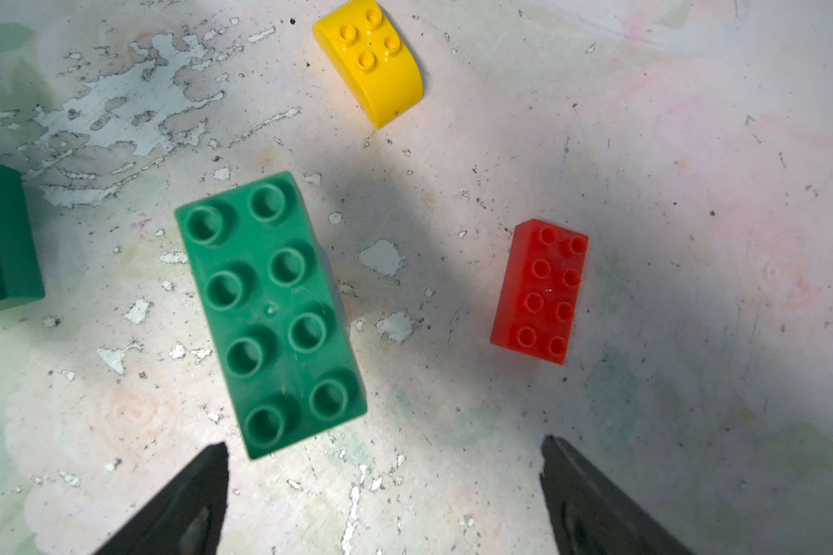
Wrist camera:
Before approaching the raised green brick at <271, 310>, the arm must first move 2.7 cm to the left and 3.5 cm up.
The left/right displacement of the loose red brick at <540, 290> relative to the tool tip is 8.2 cm to the right.
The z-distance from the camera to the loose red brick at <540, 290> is 17.8 cm.
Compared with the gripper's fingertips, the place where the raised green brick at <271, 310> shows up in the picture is higher.
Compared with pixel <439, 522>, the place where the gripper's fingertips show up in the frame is higher.
